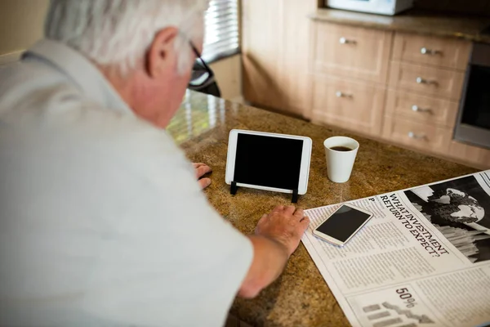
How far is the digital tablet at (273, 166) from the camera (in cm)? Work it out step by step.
Opposite edges: (226, 156), (310, 165)
Real size across the view ≈ 21.4 cm
Size in pixels = √((310 - 226)² + (165 - 156)²) = 84 px
Focal length ≈ 460 px
Depth = focal length · real size / size in pixels = 460 · 21.4 / 84 = 117.2 cm
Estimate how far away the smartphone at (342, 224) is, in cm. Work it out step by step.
Opposite edges: (312, 233), (372, 215)
Real size across the view ≈ 14.3 cm
Size in pixels = √((372 - 312)² + (233 - 215)²) = 63 px
Depth = focal length · real size / size in pixels = 460 · 14.3 / 63 = 104.4 cm
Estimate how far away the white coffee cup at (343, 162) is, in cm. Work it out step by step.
Opposite edges: (341, 136), (341, 183)
Real size across the view ≈ 12.5 cm
Size in pixels = 183 - 136 = 47 px
Depth = focal length · real size / size in pixels = 460 · 12.5 / 47 = 122.3 cm
